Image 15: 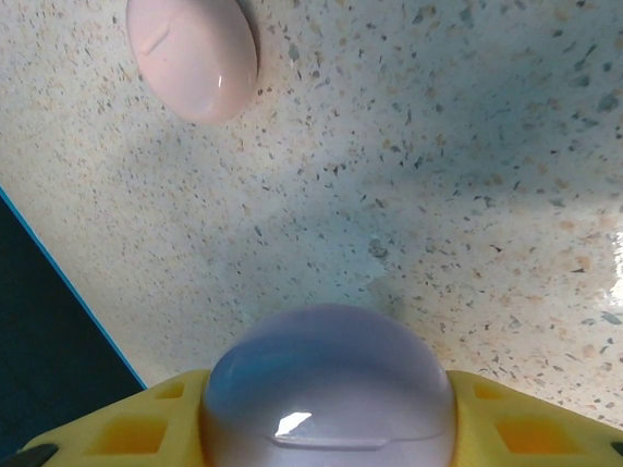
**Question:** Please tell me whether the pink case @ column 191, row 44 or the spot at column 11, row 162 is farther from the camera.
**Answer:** spot at column 11, row 162

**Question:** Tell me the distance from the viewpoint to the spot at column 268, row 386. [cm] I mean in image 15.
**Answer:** 6.9

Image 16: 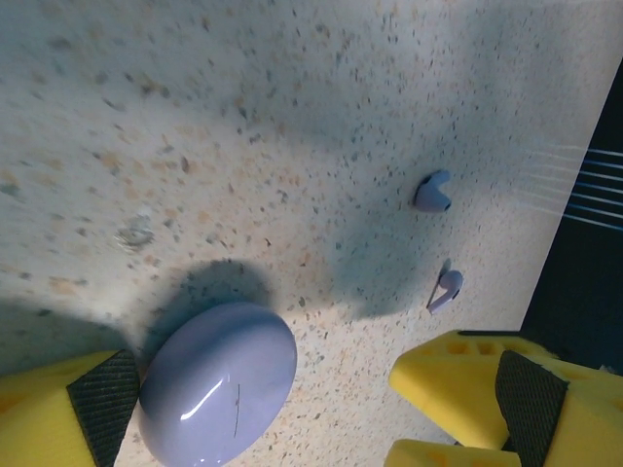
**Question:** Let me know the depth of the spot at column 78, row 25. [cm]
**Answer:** 6.9

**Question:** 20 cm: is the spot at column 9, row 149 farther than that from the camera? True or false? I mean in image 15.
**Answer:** true

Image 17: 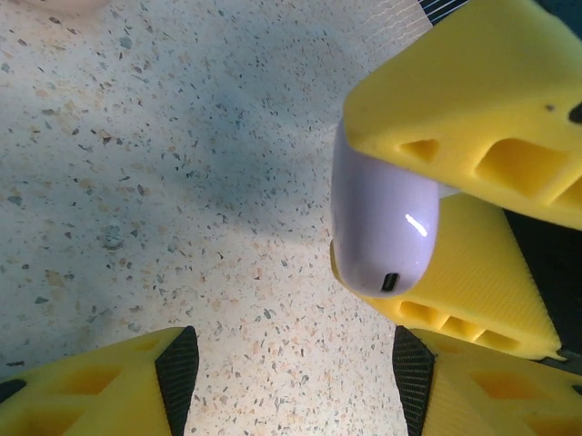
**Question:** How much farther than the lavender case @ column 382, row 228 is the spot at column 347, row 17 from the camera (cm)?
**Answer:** 23.0

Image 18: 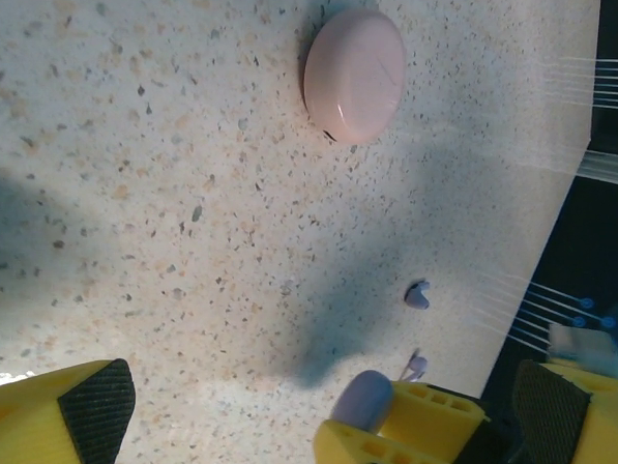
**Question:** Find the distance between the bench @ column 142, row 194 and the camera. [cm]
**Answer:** 11.8

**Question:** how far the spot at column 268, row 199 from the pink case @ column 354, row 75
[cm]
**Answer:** 5.5

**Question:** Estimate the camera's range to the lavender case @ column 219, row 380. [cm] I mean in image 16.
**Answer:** 9.5

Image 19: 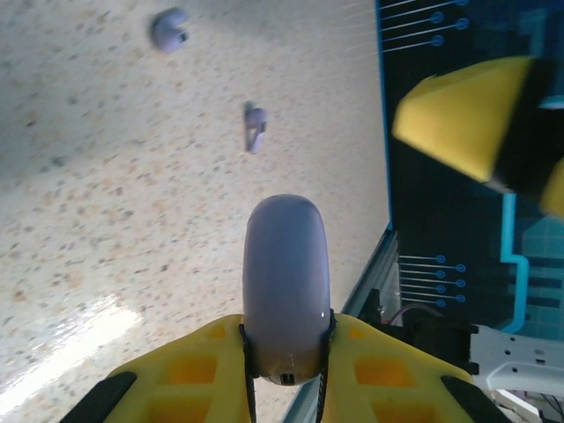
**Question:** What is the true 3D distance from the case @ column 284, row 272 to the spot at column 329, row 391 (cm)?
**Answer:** 2.5

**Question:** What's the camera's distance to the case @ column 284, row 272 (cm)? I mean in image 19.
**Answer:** 7.4

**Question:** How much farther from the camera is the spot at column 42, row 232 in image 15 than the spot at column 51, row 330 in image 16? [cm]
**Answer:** 37.3

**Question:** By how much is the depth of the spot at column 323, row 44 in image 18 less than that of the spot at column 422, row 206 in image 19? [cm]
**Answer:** 56.3

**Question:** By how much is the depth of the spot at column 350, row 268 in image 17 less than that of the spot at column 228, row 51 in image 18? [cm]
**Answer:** 4.6

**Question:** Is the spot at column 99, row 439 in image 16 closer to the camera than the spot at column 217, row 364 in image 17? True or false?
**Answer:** true

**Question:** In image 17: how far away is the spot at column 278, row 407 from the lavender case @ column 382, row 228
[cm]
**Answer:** 11.1

